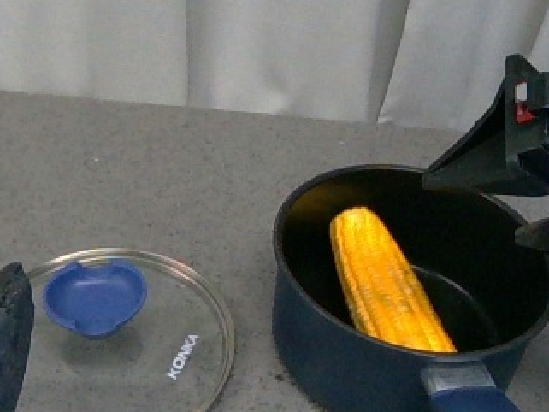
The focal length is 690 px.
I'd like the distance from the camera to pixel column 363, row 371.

14.9 inches from the camera.

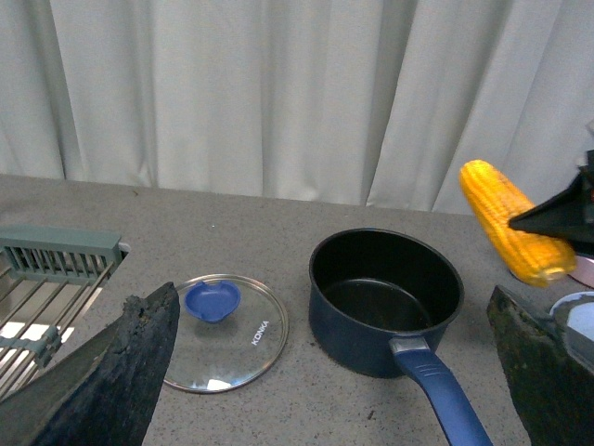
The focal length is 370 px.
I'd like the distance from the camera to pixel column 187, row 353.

16.3 inches from the camera.

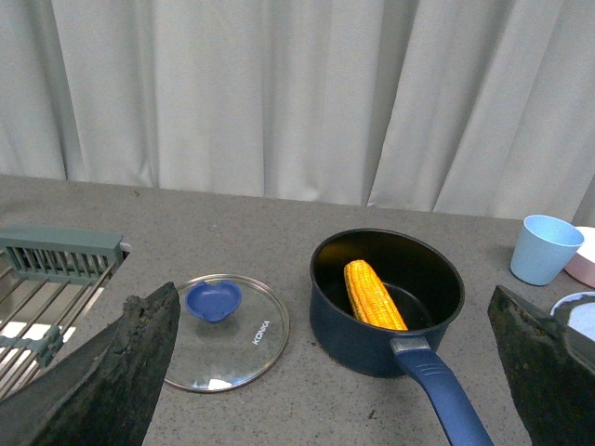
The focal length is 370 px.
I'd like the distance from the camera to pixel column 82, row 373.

2.6 inches from the camera.

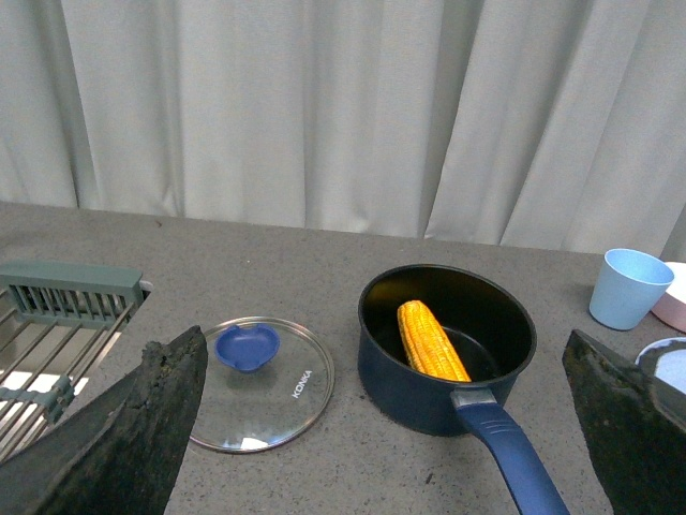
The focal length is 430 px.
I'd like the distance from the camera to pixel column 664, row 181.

25.0 inches from the camera.

